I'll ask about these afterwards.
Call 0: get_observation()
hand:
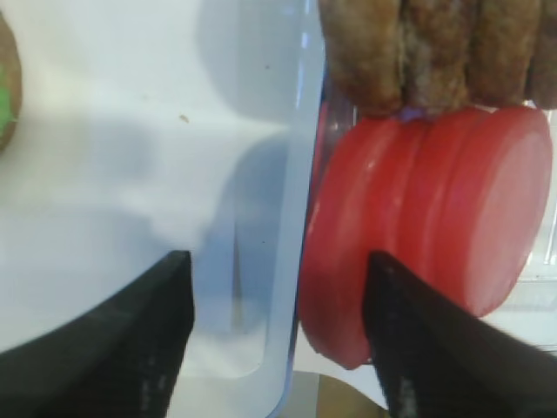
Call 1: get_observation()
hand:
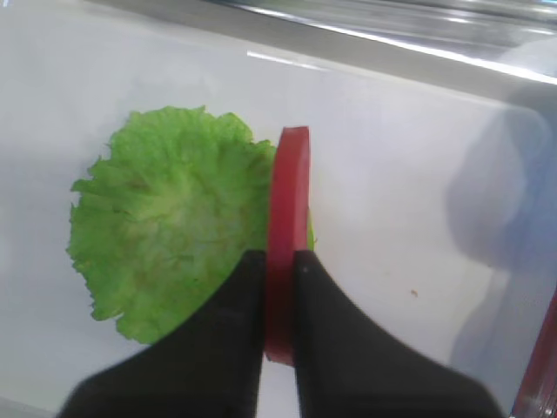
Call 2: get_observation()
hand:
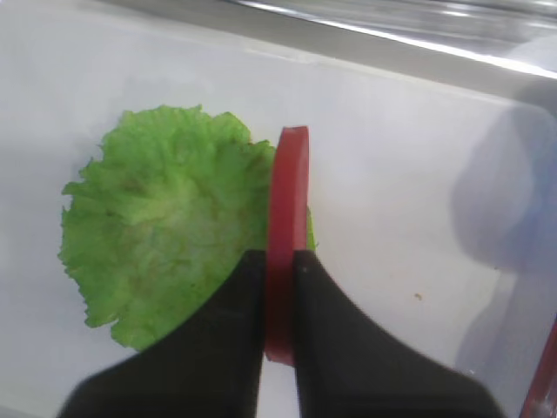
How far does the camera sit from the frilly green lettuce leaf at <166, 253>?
0.229 meters
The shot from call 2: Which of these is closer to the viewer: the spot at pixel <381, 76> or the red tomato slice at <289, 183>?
the red tomato slice at <289, 183>
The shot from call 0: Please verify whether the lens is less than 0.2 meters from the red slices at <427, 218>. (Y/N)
Y
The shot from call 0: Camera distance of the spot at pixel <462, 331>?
0.076 meters
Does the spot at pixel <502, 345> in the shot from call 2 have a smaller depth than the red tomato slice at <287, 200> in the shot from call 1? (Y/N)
N
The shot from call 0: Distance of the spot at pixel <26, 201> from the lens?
0.186 meters
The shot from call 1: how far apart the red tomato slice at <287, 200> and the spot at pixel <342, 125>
0.116 meters
